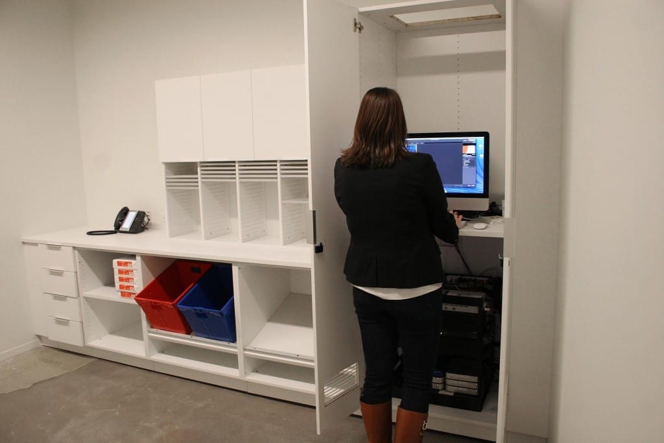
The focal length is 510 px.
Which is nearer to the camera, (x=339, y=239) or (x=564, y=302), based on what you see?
(x=564, y=302)

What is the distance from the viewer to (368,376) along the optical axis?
2174 millimetres

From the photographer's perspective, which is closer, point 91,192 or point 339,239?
point 339,239

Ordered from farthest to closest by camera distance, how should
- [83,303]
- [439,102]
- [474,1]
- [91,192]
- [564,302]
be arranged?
[91,192], [83,303], [439,102], [474,1], [564,302]

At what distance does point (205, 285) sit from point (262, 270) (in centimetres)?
42

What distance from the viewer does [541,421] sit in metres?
2.45

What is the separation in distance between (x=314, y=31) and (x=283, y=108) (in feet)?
2.72

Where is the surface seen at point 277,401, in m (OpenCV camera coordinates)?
(-0.32, 1.06, 3.00)

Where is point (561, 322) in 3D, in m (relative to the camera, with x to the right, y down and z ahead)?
(0.92, 0.41, 2.05)

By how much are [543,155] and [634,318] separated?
1.52 meters

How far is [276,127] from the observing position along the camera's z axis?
2.96 metres

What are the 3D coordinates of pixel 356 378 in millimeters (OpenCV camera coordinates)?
(125, 804, 2613)

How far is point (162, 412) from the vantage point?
2.89 meters

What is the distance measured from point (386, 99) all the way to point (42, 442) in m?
2.44

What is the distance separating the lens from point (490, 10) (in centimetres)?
276

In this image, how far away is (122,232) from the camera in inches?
149

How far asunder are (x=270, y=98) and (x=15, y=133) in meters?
2.10

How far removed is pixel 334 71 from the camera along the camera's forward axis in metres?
2.28

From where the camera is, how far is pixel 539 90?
229cm

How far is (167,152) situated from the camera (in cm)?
336

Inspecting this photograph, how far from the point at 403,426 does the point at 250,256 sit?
1.25 metres

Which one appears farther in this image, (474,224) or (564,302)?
(474,224)

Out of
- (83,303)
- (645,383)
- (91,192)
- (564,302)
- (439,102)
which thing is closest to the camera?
(645,383)
